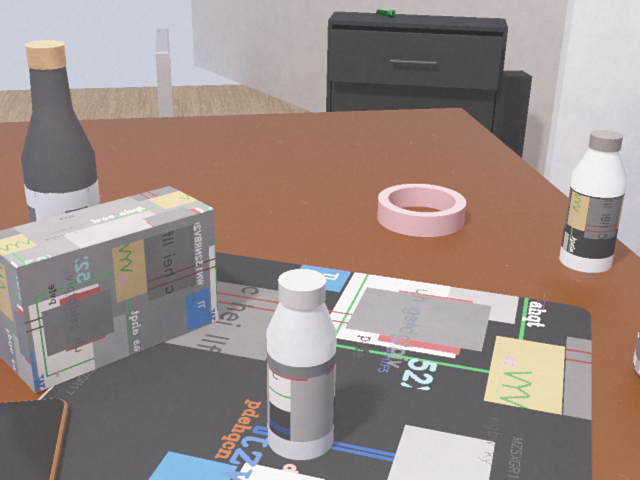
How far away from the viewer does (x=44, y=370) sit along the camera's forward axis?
617 mm

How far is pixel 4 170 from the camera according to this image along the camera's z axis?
1.057 m

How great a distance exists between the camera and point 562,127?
2140mm

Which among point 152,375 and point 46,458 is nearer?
point 46,458

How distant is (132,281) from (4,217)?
349mm

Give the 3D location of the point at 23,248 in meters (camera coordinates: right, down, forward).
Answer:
(-0.215, 0.006, 0.600)

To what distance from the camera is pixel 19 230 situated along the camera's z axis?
628 mm

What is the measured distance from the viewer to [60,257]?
59.5 cm

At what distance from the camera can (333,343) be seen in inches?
20.96

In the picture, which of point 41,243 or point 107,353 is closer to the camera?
point 41,243

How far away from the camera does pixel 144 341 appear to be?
0.672 metres

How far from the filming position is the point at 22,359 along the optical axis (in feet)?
2.031

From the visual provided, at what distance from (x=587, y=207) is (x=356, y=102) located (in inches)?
71.17

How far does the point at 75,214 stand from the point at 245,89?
14.733 feet

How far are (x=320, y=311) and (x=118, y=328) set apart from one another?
0.204m

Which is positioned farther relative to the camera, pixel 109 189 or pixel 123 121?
pixel 123 121

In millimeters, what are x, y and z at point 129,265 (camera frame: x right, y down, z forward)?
(-147, 20, 637)

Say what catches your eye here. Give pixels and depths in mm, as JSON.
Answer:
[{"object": "bottle", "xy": [595, 205], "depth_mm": 793}, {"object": "box", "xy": [105, 284], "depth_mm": 628}]
